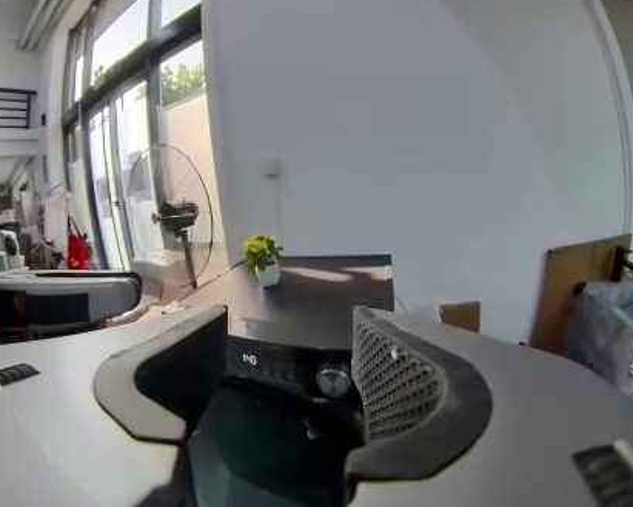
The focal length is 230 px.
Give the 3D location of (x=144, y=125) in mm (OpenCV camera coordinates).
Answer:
(-1712, -1203, 1674)

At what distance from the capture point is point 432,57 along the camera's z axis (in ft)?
2.530

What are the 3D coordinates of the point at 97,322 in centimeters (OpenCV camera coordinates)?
(-14.1, 5.5, 11.8)

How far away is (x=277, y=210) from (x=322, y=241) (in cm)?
28.9

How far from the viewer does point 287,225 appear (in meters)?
1.233

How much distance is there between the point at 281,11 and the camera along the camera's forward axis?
32.03 inches

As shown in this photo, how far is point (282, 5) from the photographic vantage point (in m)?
0.797

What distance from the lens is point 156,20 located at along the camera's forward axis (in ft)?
4.034

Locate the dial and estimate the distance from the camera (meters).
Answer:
[333,379], 0.430 meters

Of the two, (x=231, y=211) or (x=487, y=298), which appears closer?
(x=487, y=298)

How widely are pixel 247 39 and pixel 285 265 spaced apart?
49.84 inches

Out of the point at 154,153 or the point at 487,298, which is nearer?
the point at 487,298

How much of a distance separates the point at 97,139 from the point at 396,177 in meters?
3.437

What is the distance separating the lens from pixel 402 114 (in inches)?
35.54

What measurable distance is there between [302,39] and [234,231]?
1155mm

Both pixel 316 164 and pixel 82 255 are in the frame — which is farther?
pixel 82 255

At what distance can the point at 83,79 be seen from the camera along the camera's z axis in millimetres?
1715

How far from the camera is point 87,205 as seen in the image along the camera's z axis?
229.3cm
